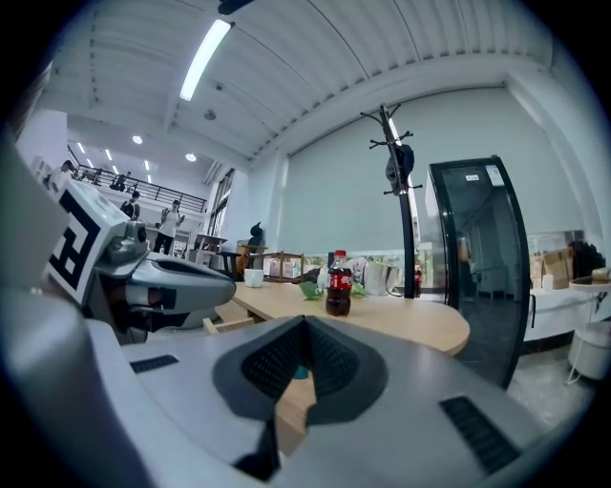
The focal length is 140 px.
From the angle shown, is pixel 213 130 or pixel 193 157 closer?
pixel 213 130

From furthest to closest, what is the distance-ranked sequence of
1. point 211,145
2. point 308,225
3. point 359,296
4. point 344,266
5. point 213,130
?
point 211,145 > point 213,130 > point 308,225 > point 359,296 > point 344,266

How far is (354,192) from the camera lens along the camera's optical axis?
1461 mm

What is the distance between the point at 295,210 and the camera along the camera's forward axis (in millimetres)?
2031

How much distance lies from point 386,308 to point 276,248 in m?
1.884

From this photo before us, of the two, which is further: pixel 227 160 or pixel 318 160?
pixel 227 160

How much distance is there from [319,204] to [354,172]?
0.569m

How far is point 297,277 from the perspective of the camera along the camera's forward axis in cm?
143.6

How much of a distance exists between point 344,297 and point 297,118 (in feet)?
9.108

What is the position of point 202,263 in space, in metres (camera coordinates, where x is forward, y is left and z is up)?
(2.536, 2.112, -0.386)

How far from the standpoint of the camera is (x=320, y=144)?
1967mm

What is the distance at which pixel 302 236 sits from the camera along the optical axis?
185.0 centimetres

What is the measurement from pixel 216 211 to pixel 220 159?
12.841ft

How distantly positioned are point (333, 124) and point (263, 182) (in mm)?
1542

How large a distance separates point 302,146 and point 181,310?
2.784 m

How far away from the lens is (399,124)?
1173 mm

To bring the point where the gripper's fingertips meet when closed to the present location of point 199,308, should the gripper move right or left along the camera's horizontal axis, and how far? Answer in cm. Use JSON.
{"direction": "left", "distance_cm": 9.5}

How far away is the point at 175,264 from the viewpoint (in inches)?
4.86

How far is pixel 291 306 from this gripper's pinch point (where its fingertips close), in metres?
0.325

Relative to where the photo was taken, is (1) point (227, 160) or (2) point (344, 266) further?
(1) point (227, 160)

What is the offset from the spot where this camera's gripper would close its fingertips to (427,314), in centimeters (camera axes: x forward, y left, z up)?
(19.5, -33.1, -13.6)

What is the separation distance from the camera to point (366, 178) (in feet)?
4.560

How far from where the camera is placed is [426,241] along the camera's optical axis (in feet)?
3.121

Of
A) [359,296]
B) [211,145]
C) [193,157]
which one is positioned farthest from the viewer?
[193,157]

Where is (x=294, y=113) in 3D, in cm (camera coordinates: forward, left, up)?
(186.9, 20.9, 213.1)

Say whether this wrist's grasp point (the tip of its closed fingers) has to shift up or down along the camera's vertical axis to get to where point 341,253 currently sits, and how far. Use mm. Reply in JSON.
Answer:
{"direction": "up", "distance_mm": 31}

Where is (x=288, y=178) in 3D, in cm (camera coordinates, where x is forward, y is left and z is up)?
(231.2, 31.6, 112.0)
